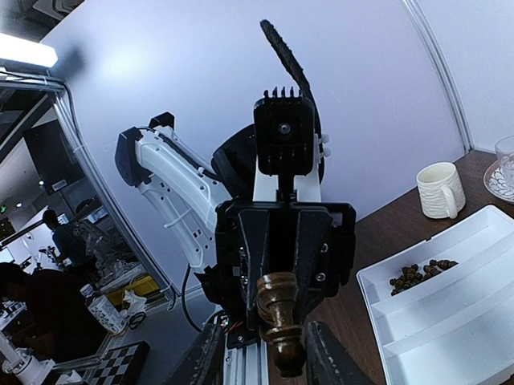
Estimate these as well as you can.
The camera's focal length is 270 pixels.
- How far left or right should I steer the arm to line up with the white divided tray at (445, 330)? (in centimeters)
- Right by 23.3 cm.
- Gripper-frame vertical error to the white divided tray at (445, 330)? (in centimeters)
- Down by 18.2 cm.
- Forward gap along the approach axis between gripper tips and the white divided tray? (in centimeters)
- 10.5 cm.
